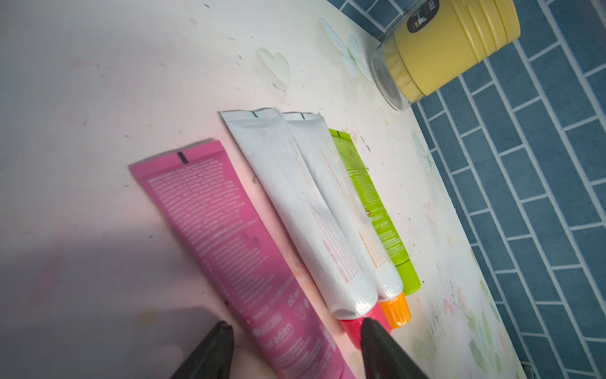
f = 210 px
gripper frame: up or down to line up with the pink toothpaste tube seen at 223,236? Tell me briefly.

It's up in the gripper's frame.

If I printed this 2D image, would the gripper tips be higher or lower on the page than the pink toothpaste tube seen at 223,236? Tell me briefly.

In the 2D image, the gripper tips appear lower than the pink toothpaste tube seen at 223,236.

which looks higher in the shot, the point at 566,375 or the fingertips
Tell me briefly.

The fingertips are higher in the shot.

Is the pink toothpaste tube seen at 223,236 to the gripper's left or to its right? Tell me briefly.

Left, that's it.

